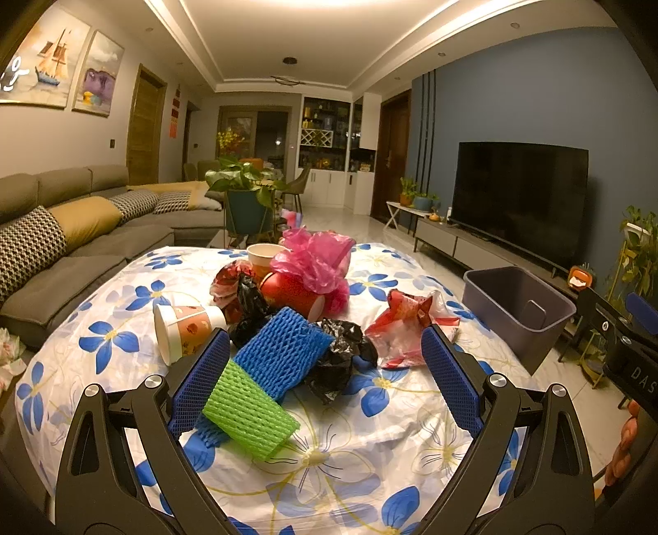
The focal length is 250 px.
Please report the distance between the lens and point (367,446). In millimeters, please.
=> 189
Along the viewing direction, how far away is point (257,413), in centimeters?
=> 19
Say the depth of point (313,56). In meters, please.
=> 2.80
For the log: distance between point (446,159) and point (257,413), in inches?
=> 118
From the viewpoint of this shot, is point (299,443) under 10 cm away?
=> Nope.
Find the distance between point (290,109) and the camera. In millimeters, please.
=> 4347
